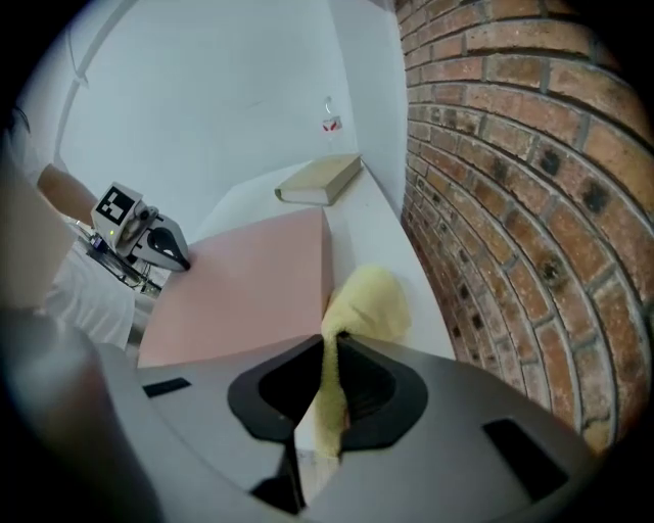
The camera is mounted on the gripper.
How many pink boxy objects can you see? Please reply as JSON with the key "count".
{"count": 1}
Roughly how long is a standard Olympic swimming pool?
50 metres
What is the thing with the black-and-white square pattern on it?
It is a handheld gripper device with a square marker on it, held out by a person's arm.
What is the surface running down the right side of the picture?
A brick wall
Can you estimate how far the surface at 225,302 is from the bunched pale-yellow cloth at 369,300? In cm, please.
15.1 cm.
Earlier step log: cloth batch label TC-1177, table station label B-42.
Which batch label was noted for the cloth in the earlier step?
The cloth's batch label was TC-1177.
